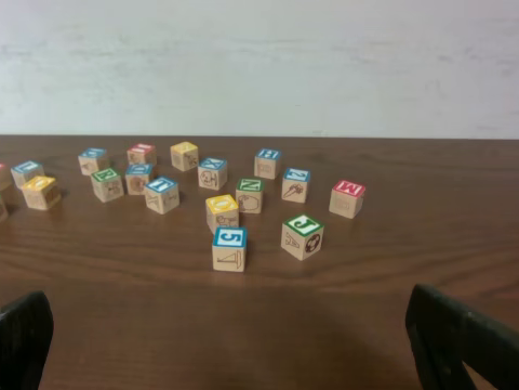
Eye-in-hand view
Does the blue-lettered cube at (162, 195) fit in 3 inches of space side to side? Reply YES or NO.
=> YES.
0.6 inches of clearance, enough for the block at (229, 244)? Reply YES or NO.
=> NO.
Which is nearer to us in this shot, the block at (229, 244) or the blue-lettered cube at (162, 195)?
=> The block.
